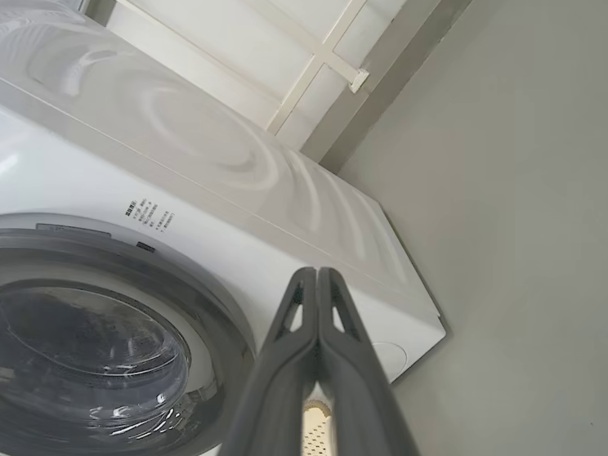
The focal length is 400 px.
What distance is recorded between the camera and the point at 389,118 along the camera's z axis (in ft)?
3.762

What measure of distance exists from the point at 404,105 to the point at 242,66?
0.496m

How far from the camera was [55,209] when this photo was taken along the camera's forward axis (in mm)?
396

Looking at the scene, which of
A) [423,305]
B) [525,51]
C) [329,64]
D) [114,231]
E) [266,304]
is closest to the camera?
[114,231]

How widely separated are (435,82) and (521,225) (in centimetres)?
56.4

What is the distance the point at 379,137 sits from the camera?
114.7 cm

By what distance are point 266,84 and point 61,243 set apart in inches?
38.33

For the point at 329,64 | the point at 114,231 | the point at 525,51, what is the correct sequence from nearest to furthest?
the point at 114,231 → the point at 525,51 → the point at 329,64

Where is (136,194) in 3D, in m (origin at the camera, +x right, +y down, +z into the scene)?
(-0.168, -0.035, 0.405)

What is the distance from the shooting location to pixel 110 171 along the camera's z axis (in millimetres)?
391

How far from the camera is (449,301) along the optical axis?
65.4 cm

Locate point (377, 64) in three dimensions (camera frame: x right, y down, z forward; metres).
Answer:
(0.223, -0.490, 1.189)

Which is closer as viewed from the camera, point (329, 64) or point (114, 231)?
point (114, 231)

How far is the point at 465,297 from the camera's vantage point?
2.062ft

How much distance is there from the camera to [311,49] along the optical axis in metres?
1.155

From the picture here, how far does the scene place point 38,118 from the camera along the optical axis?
36.4 cm

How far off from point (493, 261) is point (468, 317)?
0.093 metres

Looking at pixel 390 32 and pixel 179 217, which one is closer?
pixel 179 217

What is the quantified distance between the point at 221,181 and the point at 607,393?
1.571 ft

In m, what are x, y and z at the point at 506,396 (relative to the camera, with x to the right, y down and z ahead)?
(0.252, 0.210, 0.506)

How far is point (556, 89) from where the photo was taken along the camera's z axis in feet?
2.141

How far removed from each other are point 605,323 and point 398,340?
0.257 m

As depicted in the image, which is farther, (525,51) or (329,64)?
(329,64)
